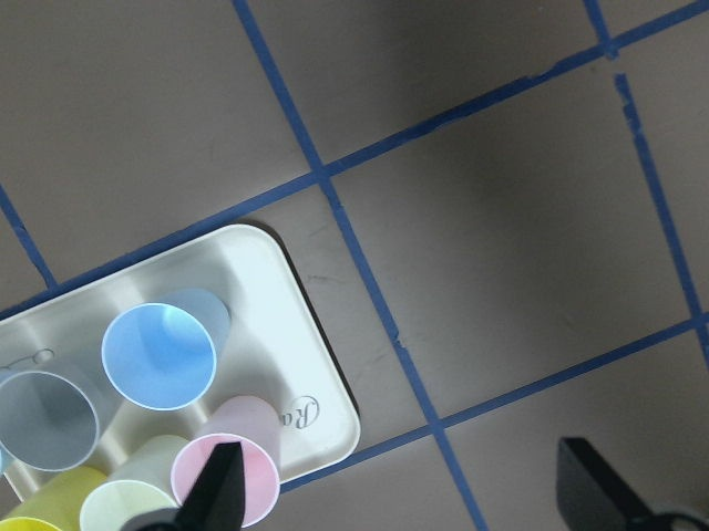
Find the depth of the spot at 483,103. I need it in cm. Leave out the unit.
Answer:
39.7
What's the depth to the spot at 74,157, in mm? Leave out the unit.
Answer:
402
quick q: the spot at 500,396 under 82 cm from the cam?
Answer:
Yep
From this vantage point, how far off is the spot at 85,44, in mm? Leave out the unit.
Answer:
386
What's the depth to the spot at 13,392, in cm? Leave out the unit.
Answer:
37.0
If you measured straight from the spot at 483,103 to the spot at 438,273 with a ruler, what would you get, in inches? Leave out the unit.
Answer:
5.5
